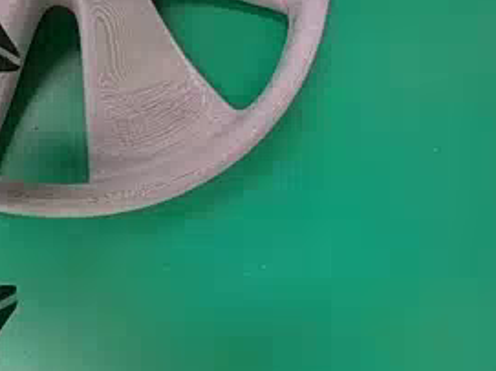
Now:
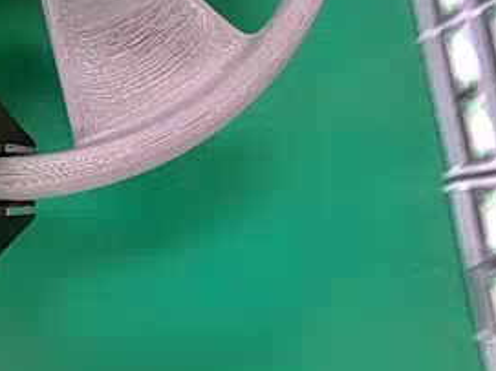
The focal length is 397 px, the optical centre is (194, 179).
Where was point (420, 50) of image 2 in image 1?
out of view
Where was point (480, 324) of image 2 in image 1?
out of view
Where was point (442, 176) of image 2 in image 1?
out of view
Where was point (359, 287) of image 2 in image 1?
[484, 258]
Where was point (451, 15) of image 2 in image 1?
out of view
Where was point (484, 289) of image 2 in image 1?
out of view
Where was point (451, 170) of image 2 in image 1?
out of view
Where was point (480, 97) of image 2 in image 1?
out of view
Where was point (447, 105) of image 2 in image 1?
out of view
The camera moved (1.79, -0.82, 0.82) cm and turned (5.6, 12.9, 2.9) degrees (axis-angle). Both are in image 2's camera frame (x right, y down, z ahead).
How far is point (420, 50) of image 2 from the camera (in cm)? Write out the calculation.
Same point in image 1: out of view, so can't triangulate
Depth by eye ≈ 44.7 cm
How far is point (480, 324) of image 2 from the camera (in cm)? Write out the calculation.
Same point in image 1: out of view, so can't triangulate
Depth by eye ≈ 40.6 cm
